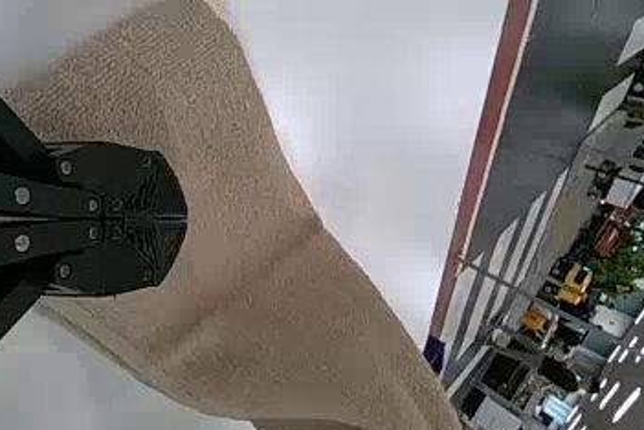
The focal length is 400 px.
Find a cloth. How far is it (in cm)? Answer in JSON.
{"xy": [266, 337], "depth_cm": 29.9}
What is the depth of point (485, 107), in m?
2.79
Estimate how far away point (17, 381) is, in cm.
22.5
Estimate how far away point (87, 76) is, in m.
0.19
